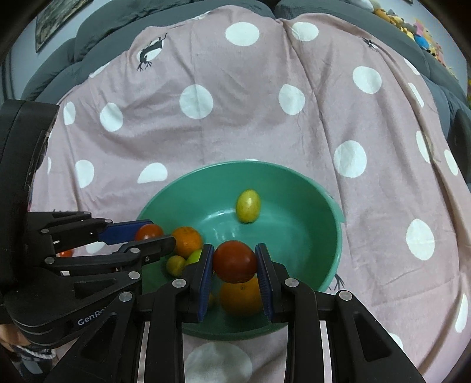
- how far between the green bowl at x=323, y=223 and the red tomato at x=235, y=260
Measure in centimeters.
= 10.9
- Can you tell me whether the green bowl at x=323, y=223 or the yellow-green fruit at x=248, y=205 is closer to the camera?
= green bowl
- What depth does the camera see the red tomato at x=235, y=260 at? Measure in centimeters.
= 10.5
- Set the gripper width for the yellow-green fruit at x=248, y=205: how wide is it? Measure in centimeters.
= 3.4
